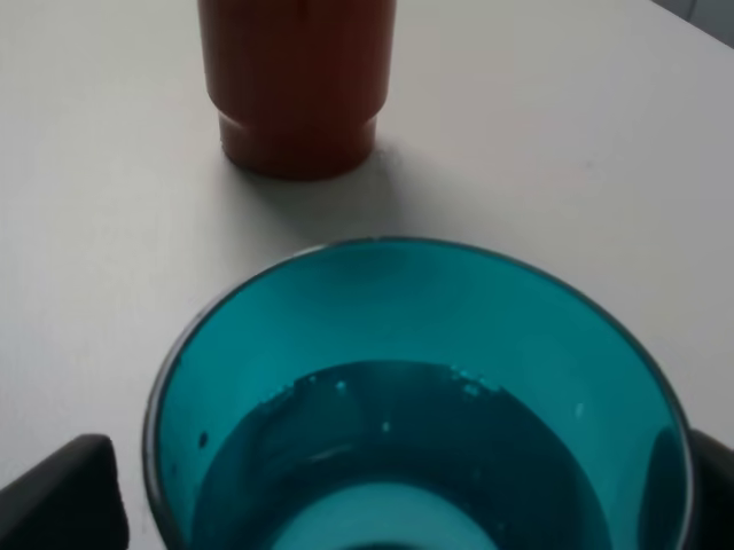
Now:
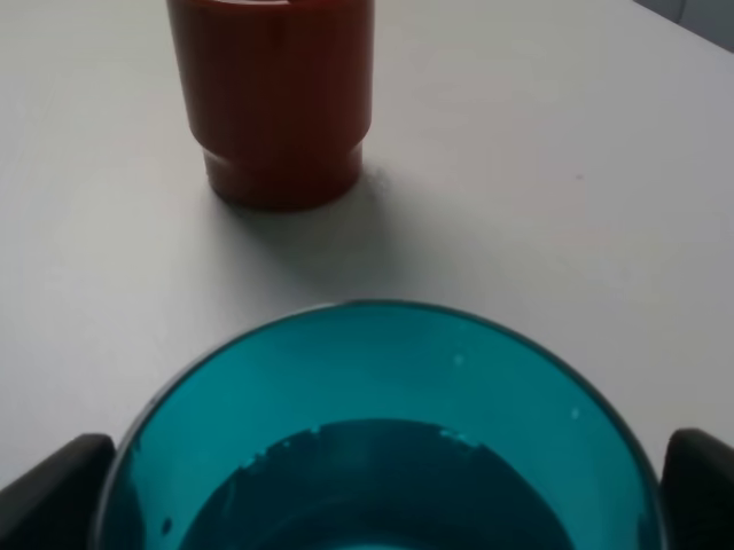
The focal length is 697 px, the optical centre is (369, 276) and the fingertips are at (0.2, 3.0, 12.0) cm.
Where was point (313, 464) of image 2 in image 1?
[331, 402]
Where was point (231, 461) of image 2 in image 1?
[261, 389]
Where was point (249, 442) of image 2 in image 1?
[274, 372]
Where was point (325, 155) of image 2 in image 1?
[340, 125]
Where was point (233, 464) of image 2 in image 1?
[263, 392]
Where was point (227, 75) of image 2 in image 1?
[249, 37]
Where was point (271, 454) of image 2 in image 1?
[298, 386]
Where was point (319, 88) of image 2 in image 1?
[339, 57]
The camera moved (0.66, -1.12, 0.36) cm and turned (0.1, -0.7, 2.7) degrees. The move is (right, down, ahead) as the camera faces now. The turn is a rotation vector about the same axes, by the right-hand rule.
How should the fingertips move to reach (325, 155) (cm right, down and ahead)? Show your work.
In image 1: (340, 125)
Lens distortion: small
With the camera's turn undone = (340, 125) rotated by (-0.1, 0.7, -2.7) degrees = (341, 128)
Parallax in y = 128 - 155 = -27 px
Pixels from centre = 128 - 276 = -148 px
Depth = (focal length × move down - pixels from centre × move ahead) / parallax = (697 × (-1.12) - (-148) × 0.36) / (-27) = (-780.64 - (-53.28)) / (-27) = -727.36 / (-27) = 26.9 cm
Right of the camera = (x - centre x) × depth / focal length = (325 - 369) × 26.9 / 697 = -1.7 cm
Down from the camera = (y - centre y) × depth / focal length = (155 - 276) × 26.9 / 697 = -4.7 cm
Offset = (right, down, depth) - fingertips = (-1.7, -4.7, 26.9) - (0.2, 3.0, 12.0) = (-1.9, -7.7, 14.9) cm
Between the fingers? no
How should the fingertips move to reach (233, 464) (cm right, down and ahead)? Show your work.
In image 1: (263, 392)
Lens distortion: small
With the camera's turn undone = (263, 392) rotated by (-0.1, 0.7, -2.7) degrees = (277, 398)
Parallax in y = 398 - 464 = -66 px
Pixels from centre = 398 - 276 = 122 px
Depth = (focal length × move down - pixels from centre × move ahead) / parallax = (697 × (-1.12) - 122 × 0.36) / (-66) = (-780.64 - 43.92) / (-66) = -824.56 / (-66) = 12.5 cm
Right of the camera = (x - centre x) × depth / focal length = (233 - 369) × 12.5 / 697 = -2.4 cm
Down from the camera = (y - centre y) × depth / focal length = (464 - 276) × 12.5 / 697 = 3.4 cm
Offset = (right, down, depth) - fingertips = (-2.4, 3.4, 12.5) - (0.2, 3.0, 12.0) = (-2.6, 0.4, 0.5) cm
Between the fingers? maybe
